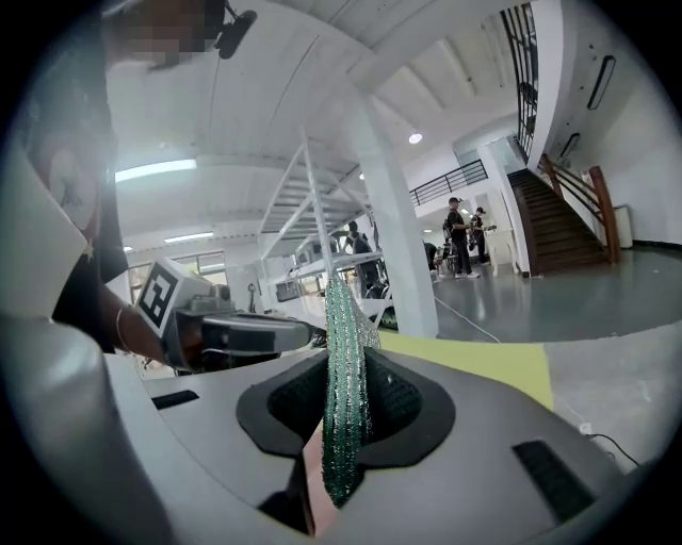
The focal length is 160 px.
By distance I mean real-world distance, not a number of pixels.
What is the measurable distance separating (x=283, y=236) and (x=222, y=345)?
5.243 feet

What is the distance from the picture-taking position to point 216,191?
2.352m

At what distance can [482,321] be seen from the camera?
3.798ft

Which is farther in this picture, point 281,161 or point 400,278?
point 281,161

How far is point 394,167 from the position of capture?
3.433 feet

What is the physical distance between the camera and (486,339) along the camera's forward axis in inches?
36.48

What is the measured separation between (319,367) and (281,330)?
63 millimetres

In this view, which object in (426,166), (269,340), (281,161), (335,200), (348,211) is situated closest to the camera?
(269,340)

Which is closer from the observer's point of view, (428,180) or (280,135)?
(280,135)

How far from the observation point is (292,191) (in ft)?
4.755

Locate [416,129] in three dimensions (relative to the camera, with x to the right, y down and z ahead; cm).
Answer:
(202.8, -423.7, 367.1)

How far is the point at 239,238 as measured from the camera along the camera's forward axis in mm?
4493

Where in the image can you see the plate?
(314, 480)

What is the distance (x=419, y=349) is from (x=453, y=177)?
20.226 feet

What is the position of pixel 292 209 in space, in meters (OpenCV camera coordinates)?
(-0.678, -0.745, 1.821)

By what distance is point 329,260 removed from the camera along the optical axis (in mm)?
885

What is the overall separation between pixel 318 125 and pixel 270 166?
91.7 cm

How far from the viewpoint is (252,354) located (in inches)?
4.49
